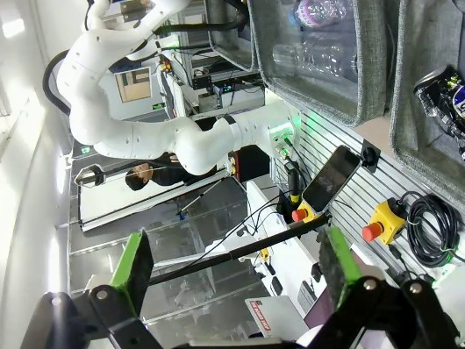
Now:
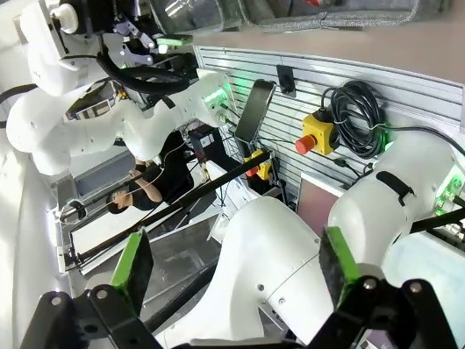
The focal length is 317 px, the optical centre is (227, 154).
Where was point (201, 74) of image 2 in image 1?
[269, 96]
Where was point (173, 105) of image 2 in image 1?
[233, 122]
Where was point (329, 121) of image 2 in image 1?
[402, 216]
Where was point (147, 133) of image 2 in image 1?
[202, 150]
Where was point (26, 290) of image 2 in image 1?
[25, 237]
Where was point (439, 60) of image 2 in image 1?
out of view
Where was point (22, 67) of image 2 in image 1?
[66, 7]
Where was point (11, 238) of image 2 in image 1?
[20, 182]
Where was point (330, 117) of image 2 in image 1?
[404, 212]
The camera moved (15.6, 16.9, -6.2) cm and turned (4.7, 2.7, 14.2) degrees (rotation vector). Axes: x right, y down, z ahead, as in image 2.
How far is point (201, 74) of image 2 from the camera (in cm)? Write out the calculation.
Same point in image 1: (269, 96)
Lens distortion: small
With the camera's turn undone = (269, 96) rotated by (-4.7, -2.7, -14.2) degrees = (242, 116)
Shift in y = 116 − 74 = 42 px
Pixels from centre = 116 − 154 = -38 px
Depth = (focal length × move down − pixels from centre × move ahead) / shift = (317 × 16.9 − (-38) × (-6.2)) / 42 = (5357.3 − 235.6) / 42 = 5121.7 / 42 = 121.9 cm
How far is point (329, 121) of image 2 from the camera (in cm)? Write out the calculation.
Same point in image 1: (402, 216)
Lens distortion: too large to triangulate
Estimated depth ≈ 70.8 cm
